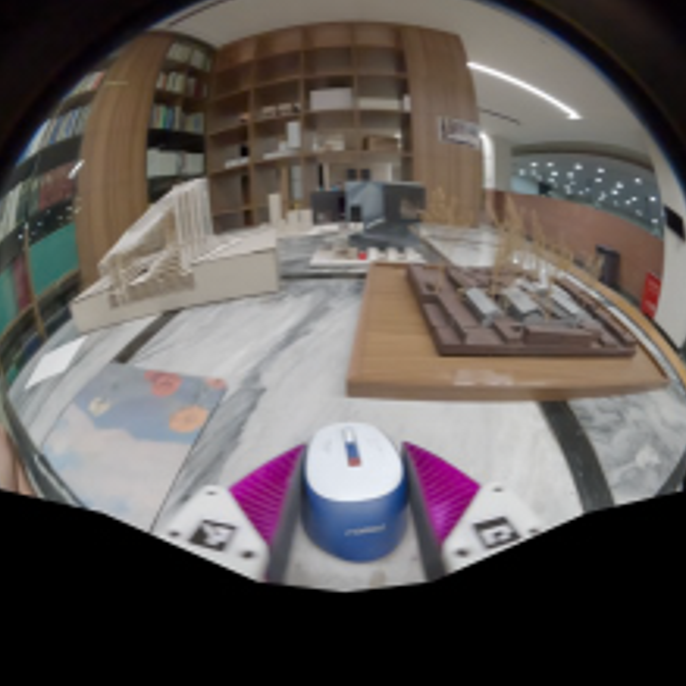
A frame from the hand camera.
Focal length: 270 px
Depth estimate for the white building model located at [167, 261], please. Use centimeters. approximately 44.1 cm
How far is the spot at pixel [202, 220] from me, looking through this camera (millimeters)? approximately 469 mm
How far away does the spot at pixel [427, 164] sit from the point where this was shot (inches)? approximately 83.5 in
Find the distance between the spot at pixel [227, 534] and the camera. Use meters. approximately 0.068 m
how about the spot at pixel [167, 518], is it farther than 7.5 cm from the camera yes
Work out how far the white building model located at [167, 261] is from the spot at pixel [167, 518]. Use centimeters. approximately 47.1 cm
